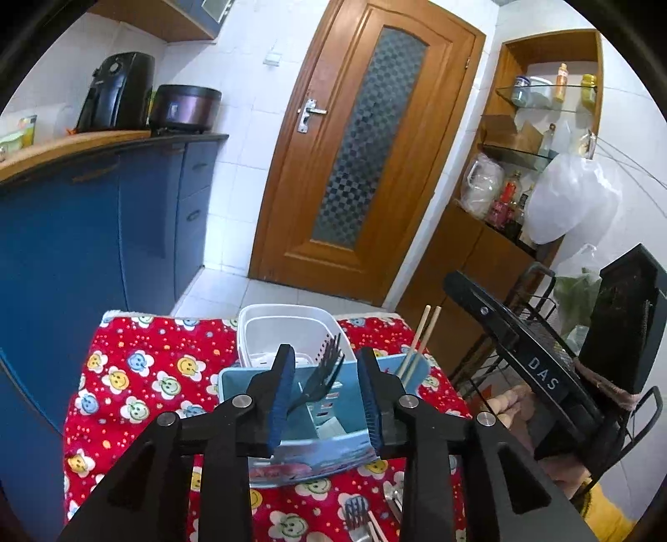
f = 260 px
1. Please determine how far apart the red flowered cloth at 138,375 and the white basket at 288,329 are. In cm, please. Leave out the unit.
22.1
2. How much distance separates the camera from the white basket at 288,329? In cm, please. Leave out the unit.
35.2
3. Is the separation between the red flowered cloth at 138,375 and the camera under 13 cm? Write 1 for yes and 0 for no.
0
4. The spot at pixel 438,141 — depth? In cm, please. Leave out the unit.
112.7
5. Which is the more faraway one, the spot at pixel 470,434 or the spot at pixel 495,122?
spot at pixel 495,122
